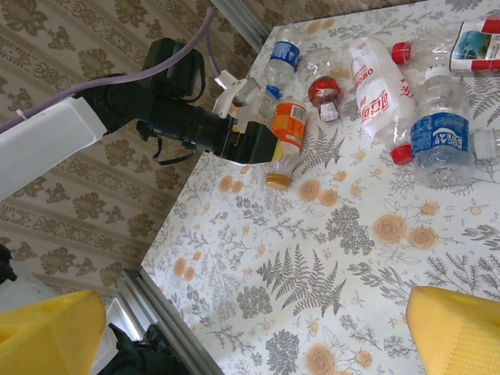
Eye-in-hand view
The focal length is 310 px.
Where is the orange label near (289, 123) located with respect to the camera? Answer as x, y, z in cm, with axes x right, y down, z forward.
6.5, -11.1, 53.0
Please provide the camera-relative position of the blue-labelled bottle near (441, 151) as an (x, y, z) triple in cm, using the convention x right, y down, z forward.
21.3, -4.0, 33.9
